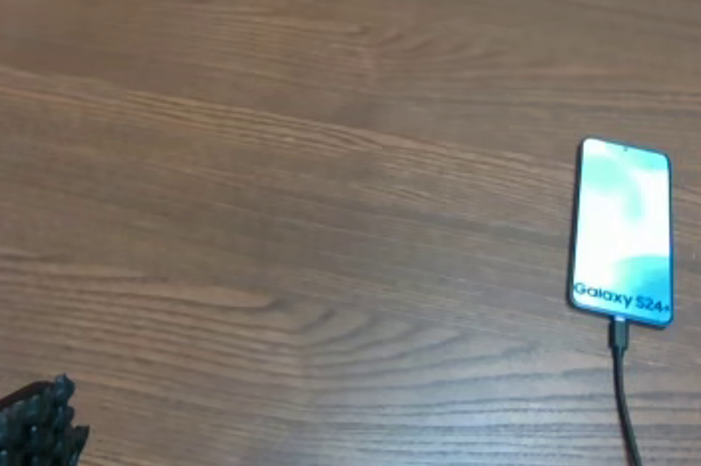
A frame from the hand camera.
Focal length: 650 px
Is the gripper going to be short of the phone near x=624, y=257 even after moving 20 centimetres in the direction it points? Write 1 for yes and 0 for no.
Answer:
1
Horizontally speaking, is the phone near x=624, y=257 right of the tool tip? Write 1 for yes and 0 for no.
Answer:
1
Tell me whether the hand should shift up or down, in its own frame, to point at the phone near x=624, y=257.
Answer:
down
